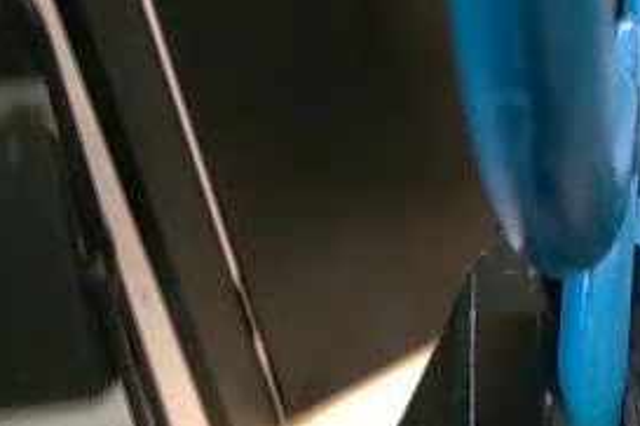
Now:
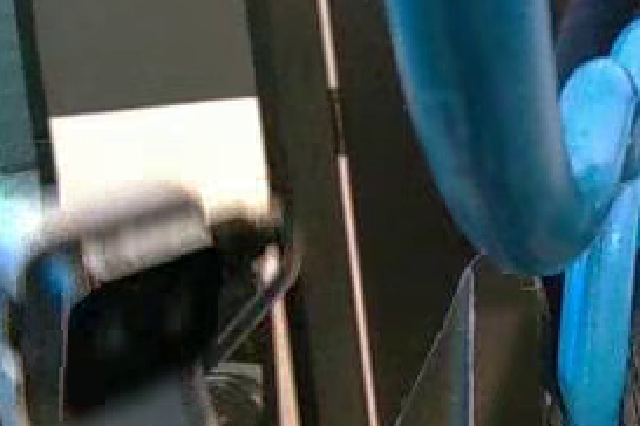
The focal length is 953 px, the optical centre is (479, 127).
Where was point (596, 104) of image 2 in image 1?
moved
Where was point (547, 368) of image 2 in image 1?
on the gripper
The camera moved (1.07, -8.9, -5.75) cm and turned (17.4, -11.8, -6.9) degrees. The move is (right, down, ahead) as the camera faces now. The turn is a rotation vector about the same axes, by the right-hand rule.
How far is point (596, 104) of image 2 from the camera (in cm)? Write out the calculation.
In image 1: it moved, so can't triangulate
Depth by eye: about 7.5 cm
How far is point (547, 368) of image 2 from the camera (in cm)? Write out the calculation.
In image 1: it moves with the camera, so can't triangulate
Depth by eye: about 7.6 cm
